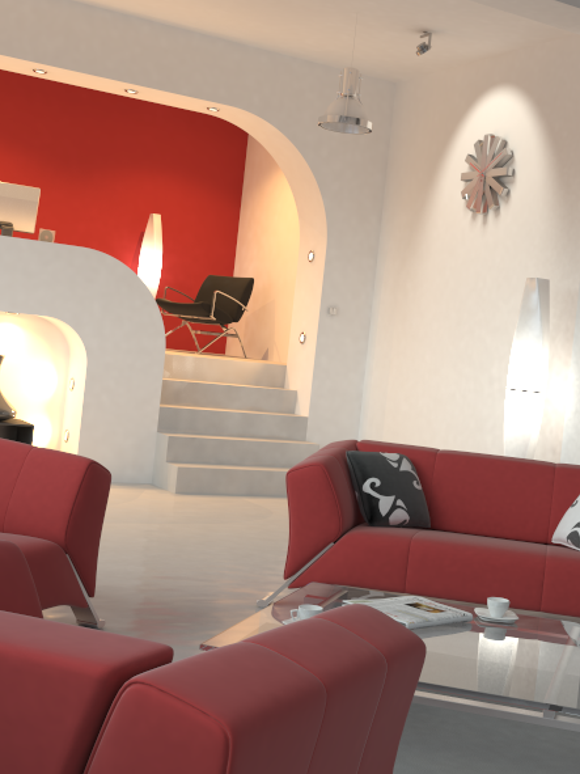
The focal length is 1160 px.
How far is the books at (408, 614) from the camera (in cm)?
403.3
